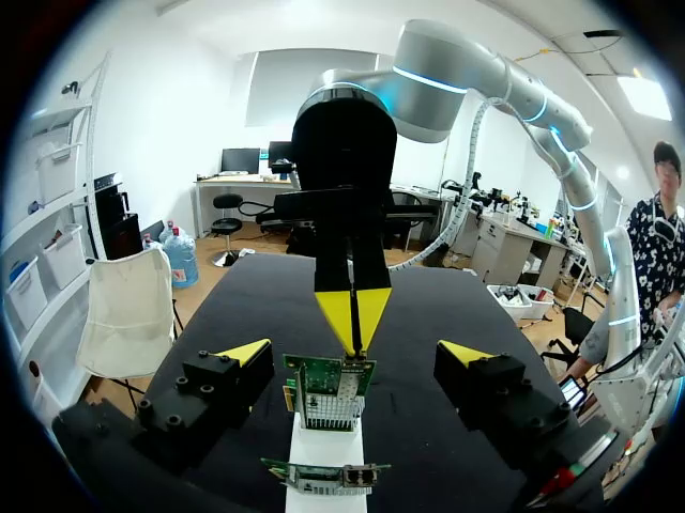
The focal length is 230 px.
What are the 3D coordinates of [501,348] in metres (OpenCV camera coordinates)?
(0.292, 0.172, 0.349)

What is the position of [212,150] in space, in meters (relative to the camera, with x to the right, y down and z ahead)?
(-1.821, -1.447, 2.242)

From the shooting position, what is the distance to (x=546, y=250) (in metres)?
1.717

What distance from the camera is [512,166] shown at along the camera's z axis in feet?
8.001

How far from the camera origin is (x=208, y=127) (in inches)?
78.05

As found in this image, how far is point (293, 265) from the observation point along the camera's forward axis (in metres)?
0.553

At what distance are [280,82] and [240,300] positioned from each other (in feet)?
10.124

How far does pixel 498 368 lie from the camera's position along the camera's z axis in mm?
65

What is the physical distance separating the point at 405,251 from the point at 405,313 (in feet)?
7.534

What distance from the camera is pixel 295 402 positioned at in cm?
16.2

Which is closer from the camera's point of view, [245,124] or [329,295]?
[329,295]

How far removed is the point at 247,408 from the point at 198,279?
81.06 inches

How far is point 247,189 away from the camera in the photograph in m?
2.649

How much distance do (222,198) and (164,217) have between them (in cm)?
69.8

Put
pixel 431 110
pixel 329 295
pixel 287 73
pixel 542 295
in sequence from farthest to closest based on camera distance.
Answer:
pixel 287 73 → pixel 542 295 → pixel 431 110 → pixel 329 295

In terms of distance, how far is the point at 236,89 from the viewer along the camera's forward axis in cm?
209.6

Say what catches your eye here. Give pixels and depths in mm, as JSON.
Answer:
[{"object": "metal port", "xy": [345, 386], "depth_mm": 155}]

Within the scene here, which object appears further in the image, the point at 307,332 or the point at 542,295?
the point at 542,295
